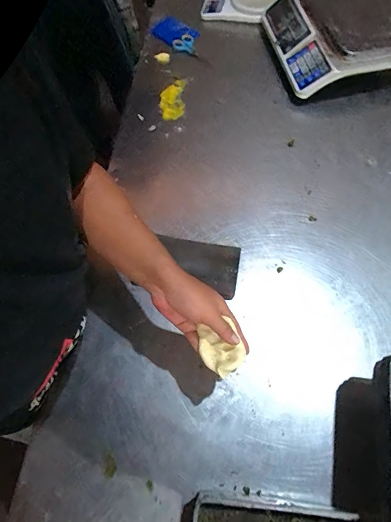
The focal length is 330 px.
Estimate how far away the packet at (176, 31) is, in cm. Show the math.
Edge pixels: (160, 19), (194, 39)
Actual size ≈ 11.3 cm
Size in the image = √((194 - 160)² + (39 - 19)²) = 39 px
Depth = focal length × actual size / size in the image = 330 × 11.3 / 39 = 95.6 cm
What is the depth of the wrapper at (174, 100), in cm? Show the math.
Edge pixels: (175, 80), (174, 120)
Actual size ≈ 10.2 cm
Size in the image = √((175 - 174)² + (120 - 80)²) = 40 px
Depth = focal length × actual size / size in the image = 330 × 10.2 / 40 = 84.1 cm
